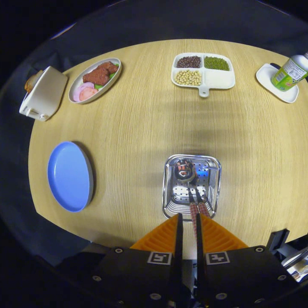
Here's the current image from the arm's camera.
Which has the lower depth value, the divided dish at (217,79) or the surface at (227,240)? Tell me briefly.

The surface at (227,240) is nearer the lens.

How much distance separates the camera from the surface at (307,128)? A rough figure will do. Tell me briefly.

18 centimetres.

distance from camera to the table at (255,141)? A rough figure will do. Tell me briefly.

23 centimetres or so.

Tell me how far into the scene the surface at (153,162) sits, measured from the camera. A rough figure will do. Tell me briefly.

Roughly 29 centimetres from the viewpoint.

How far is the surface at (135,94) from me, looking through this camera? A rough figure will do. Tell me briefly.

Approximately 32 centimetres.

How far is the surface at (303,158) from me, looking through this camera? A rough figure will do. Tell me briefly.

Depth: 19 centimetres.

